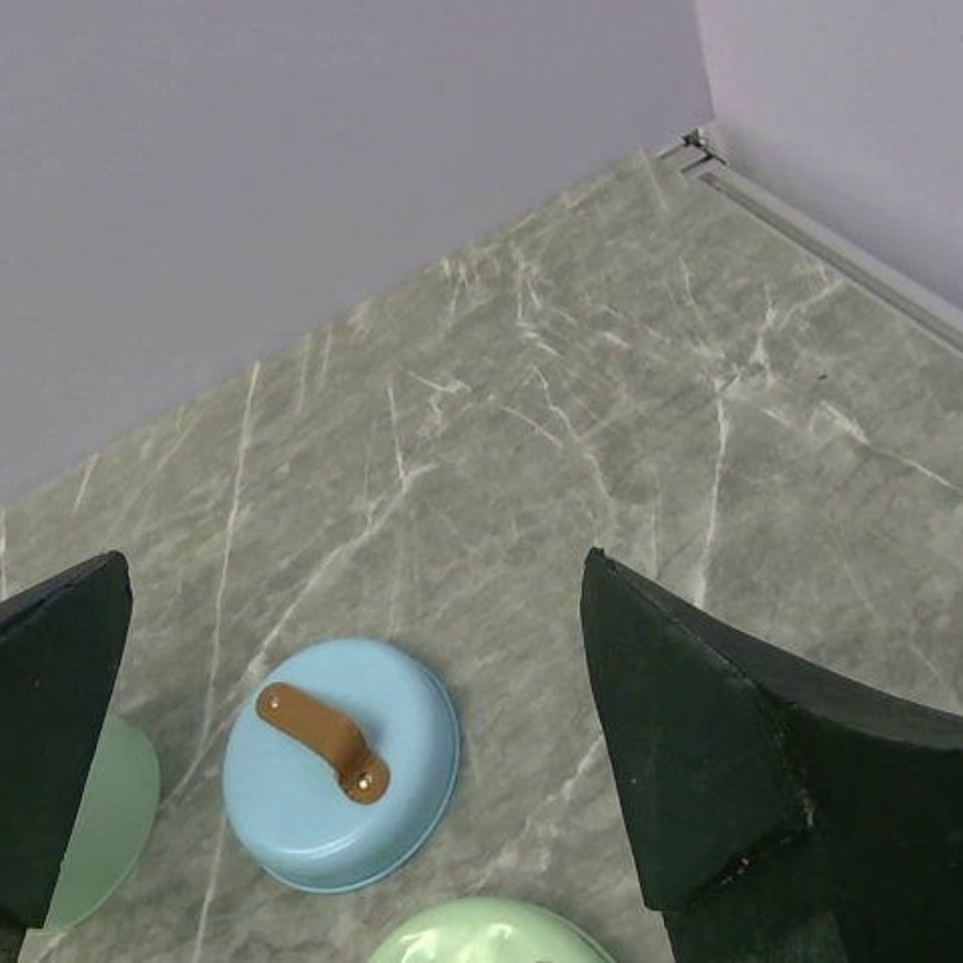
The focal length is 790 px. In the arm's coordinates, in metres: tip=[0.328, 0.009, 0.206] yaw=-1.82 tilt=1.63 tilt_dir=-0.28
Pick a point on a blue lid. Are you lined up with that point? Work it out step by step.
Blue lid: at (319, 841)
Where the gripper would land if lowered straight down: (616, 882)
Gap right in the picture ~ -0.108 m
Gap up in the picture ~ 0.022 m
Picture right, in the arm's axes = (cos(yaw), sin(yaw)) = (cos(-1.82), sin(-1.82)) = (-0.247, -0.969)
Picture up, in the arm's axes = (-sin(yaw), cos(yaw)) = (0.969, -0.247)
Move = gap right * picture right + gap up * picture up = -0.108 * (-0.247, -0.969) + 0.022 * (0.969, -0.247) = (0.048, 0.099) m
Target = tip + move = (0.328, 0.009) + (0.048, 0.099) = (0.376, 0.108) m
Length of the move = sqrt(0.048**2 + 0.099**2) = 0.110 m
Lined up (within 0.02 m)? 0.110 >= 0.02, so no
